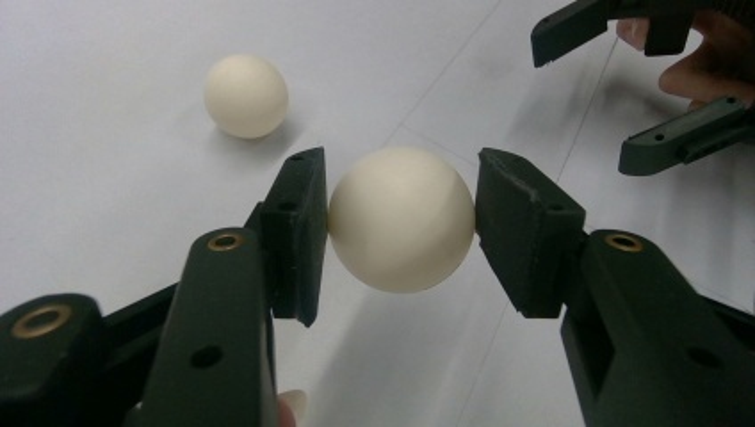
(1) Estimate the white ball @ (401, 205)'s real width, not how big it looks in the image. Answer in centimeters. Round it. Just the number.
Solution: 4
